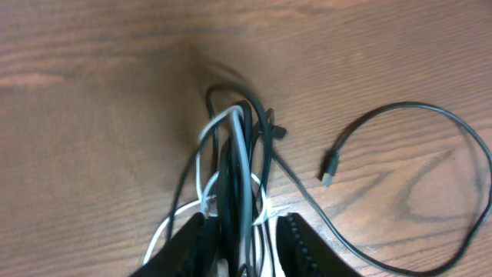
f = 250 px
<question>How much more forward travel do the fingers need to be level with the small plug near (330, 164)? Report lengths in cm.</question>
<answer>14.4</answer>
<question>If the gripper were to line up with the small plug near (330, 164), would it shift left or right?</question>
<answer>right</answer>
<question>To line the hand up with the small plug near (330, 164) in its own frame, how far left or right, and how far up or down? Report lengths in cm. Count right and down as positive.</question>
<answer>(8.4, 6.2)</answer>
